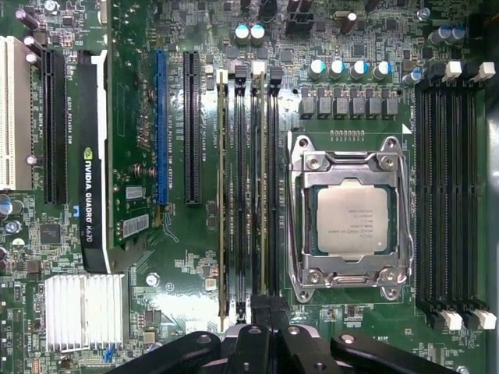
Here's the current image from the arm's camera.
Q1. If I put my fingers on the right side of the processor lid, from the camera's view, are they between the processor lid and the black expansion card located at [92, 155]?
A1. no

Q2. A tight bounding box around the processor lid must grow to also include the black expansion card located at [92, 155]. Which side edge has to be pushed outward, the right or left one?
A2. left

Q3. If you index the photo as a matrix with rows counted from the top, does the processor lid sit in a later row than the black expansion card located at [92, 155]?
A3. yes

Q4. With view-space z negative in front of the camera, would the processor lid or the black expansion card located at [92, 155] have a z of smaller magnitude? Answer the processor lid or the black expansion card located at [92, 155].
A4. the black expansion card

